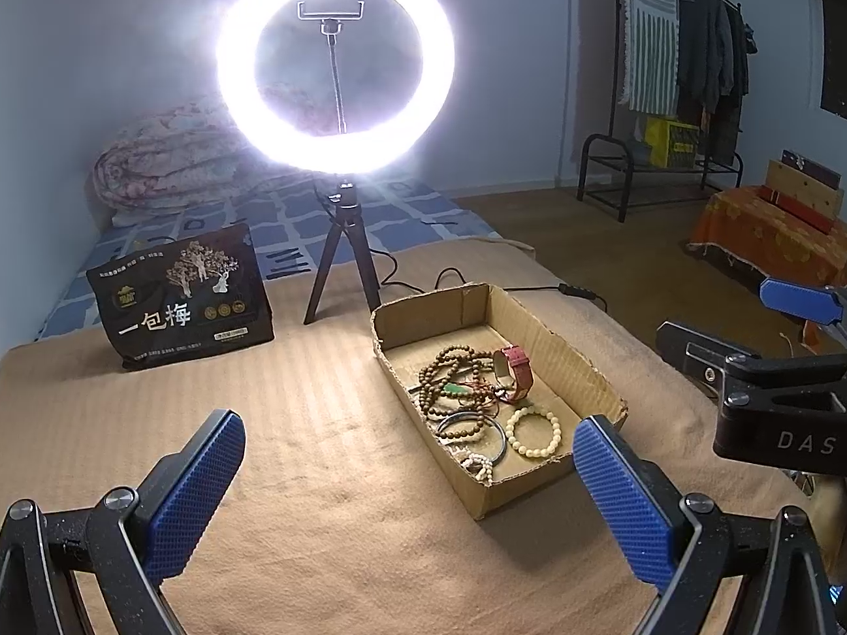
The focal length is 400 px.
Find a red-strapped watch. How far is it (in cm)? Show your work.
Location: (514, 358)
Edge pixels: (505, 347), (523, 398)
Size in the image = sqrt((523 - 505)**2 + (398 - 347)**2) = 54 px
True size ~ 5.5 cm
Distance = focal length * true size / size in the image = 400 * 5.5 / 54 = 40.7 cm
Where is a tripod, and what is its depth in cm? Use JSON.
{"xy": [347, 220], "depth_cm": 49.2}
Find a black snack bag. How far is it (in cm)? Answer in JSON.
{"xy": [183, 300], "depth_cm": 47.1}
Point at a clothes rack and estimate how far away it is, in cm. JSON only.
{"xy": [608, 138], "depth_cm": 164.4}
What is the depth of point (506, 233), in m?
1.648
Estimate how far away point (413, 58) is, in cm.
39.2
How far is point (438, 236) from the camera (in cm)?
81.3
